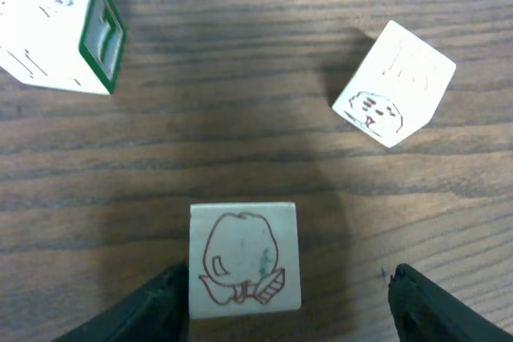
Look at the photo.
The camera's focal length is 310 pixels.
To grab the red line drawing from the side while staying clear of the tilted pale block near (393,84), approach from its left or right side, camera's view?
left
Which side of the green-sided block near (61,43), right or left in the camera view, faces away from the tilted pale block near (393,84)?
left
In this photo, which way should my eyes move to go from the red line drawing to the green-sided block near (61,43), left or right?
left
